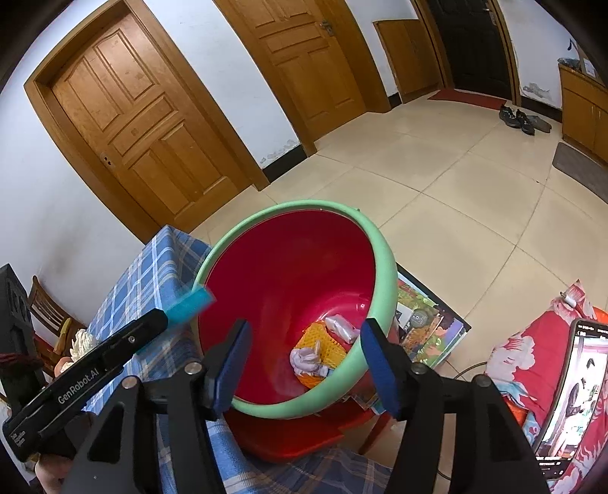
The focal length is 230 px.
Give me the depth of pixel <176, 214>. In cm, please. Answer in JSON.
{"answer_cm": 159.8}

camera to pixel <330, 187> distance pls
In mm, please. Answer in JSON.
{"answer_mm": 1260}

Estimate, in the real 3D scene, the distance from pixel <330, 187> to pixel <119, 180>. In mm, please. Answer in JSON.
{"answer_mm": 1509}

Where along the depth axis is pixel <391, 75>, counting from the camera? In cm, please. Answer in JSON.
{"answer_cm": 147.2}

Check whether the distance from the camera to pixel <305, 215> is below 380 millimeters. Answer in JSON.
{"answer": true}

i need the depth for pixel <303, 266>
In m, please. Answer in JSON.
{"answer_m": 0.367}

